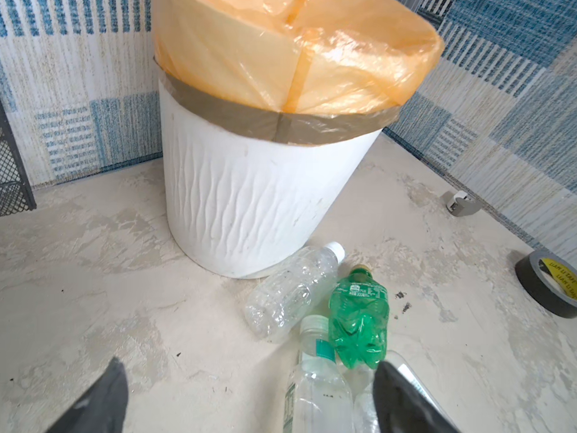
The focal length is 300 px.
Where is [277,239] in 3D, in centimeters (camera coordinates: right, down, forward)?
(-1.6, 2.3, 34.8)

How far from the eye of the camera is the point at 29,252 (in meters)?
0.337

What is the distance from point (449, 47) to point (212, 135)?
680 mm

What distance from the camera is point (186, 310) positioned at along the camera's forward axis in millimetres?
361

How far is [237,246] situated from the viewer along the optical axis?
349 millimetres

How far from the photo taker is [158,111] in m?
0.477

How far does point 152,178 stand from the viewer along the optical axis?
471 millimetres

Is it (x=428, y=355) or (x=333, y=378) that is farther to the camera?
(x=428, y=355)

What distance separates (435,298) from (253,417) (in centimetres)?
32.7

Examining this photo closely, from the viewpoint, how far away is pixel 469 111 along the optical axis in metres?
0.718

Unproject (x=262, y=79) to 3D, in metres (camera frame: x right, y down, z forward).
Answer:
(-0.018, -0.086, 0.197)

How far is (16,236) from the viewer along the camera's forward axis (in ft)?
1.126

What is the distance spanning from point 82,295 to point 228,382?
0.626ft

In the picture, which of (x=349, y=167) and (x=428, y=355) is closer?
(x=349, y=167)

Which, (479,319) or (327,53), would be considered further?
(479,319)

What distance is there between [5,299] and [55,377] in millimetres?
105

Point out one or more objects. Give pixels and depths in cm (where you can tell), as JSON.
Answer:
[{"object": "small clip", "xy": [459, 202], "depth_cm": 65.3}, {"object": "bin", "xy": [256, 202], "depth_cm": 29.1}, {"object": "grey tape roll", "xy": [555, 284]}]

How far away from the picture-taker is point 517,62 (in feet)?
2.073
